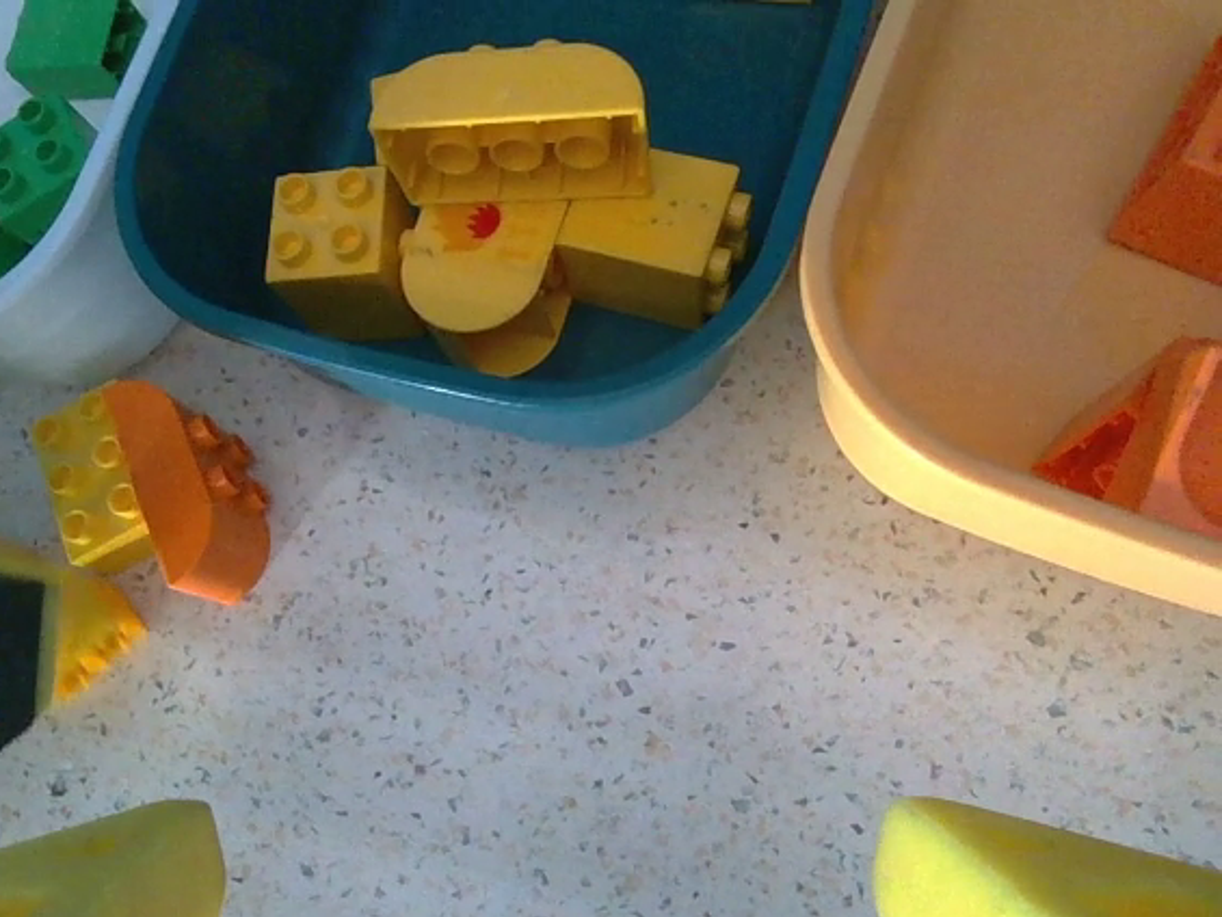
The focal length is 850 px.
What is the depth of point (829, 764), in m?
0.207
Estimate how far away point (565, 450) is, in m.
0.238
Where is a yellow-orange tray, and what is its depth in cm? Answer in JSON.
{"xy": [920, 455], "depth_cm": 15.5}
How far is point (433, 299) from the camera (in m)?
0.217
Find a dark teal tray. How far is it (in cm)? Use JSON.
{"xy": [489, 390], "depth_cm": 17.3}
